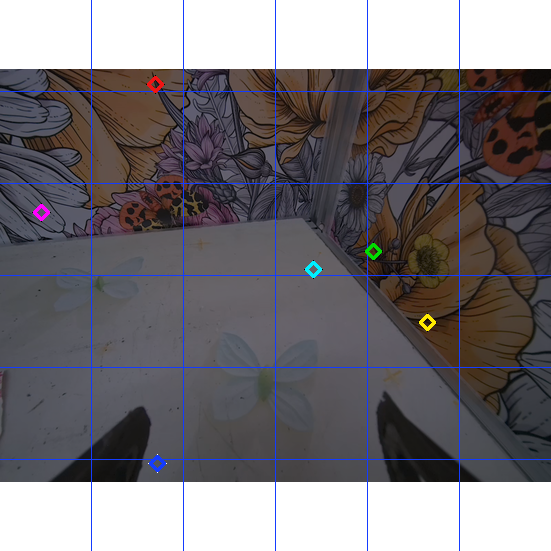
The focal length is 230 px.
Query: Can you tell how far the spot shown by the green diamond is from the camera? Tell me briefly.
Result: The spot shown by the green diamond sits about 40.2cm away.
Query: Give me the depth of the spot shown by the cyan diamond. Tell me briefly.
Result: Depth: 33.7cm.
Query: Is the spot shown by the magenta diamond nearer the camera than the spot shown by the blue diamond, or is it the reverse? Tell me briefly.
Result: That would be the spot shown by the blue diamond.
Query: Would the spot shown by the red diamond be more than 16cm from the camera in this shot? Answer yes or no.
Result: yes
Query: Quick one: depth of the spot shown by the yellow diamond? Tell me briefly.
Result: About 32.6cm.
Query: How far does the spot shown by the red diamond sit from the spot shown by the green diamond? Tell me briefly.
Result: approx 39.6cm
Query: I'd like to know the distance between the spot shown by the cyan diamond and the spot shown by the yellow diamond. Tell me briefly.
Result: I'd say 16.8cm.
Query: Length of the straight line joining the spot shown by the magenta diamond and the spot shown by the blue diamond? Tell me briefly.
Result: I'd say 40.4cm.
